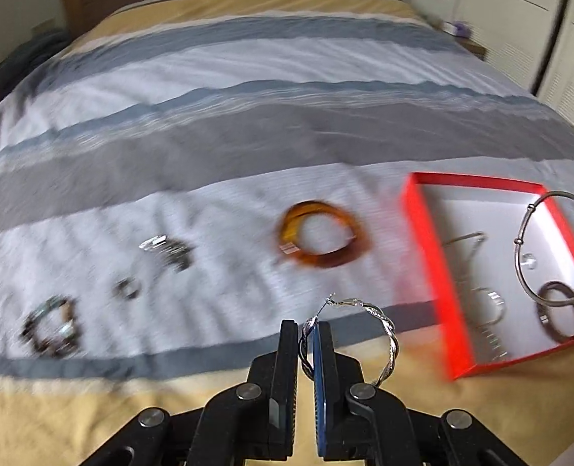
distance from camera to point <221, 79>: 0.532 meters
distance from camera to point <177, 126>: 0.429 meters
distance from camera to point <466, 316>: 0.240 meters
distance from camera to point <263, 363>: 0.091 meters
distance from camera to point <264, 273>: 0.266 meters
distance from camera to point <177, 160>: 0.374 meters
